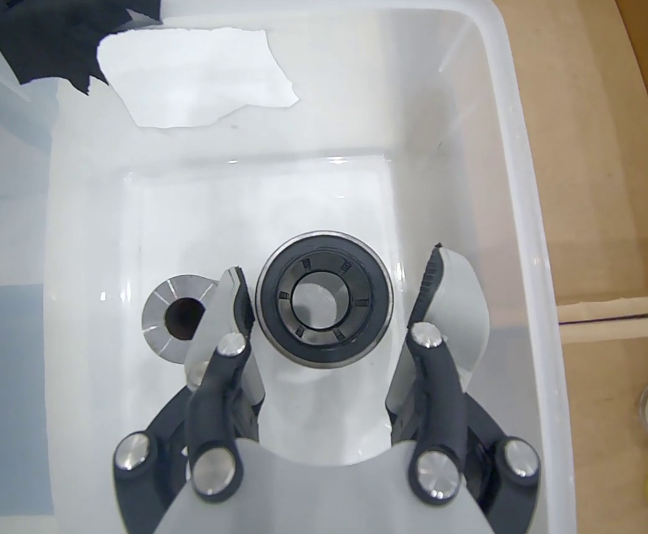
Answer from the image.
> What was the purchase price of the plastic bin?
The price cannot be determined from the photo.
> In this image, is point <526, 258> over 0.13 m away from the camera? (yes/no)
no
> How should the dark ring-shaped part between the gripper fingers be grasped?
Close both fingers evenly on opposite sides of its outer rim.
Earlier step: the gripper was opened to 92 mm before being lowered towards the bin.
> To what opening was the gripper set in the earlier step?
92 mm
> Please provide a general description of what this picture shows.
A two-fingered robotic gripper is positioned over a translucent white plastic bin containing two round, ring-shaped parts, with a light brown surface visible to the right.
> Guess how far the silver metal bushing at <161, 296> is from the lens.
approximately 0.129 m
